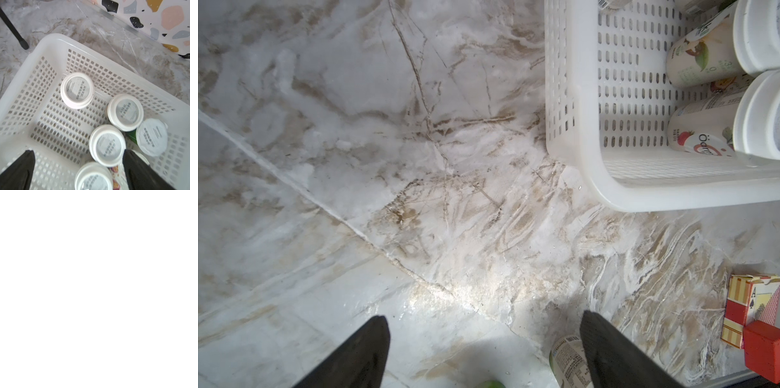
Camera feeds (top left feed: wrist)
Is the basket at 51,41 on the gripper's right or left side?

Left

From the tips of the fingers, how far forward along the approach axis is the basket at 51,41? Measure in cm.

~16.2cm

